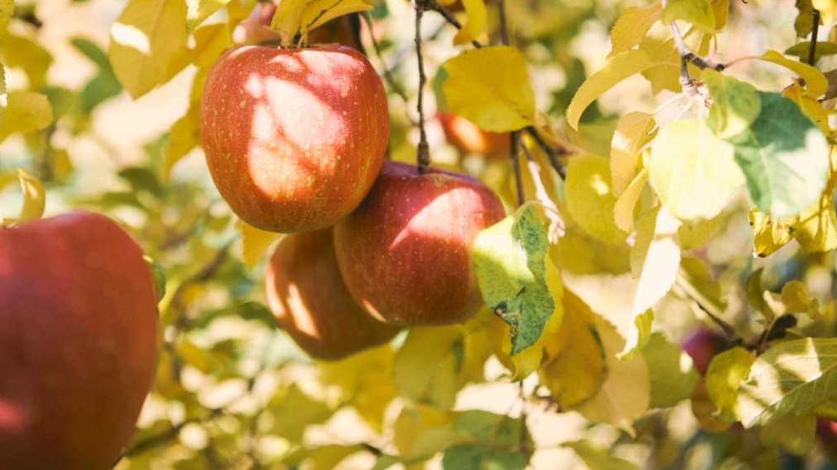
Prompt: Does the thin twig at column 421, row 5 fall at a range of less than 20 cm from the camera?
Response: Nope

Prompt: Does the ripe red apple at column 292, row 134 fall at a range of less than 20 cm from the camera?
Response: Nope

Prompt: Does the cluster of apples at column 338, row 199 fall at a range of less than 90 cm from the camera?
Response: Yep

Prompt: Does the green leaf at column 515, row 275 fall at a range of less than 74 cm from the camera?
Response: Yep

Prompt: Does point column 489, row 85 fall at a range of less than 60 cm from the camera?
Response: Yep

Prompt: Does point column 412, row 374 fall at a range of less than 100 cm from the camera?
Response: Yep

